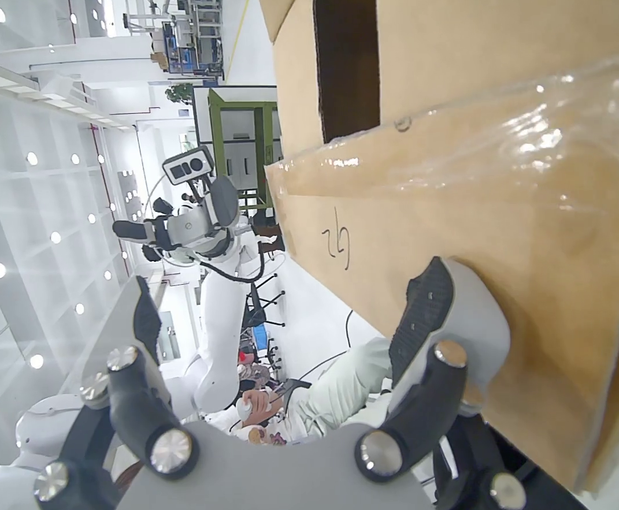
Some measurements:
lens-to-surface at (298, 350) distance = 333 centimetres.
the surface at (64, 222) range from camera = 461 centimetres.
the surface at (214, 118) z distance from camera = 168 centimetres.
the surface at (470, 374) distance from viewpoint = 8 centimetres.
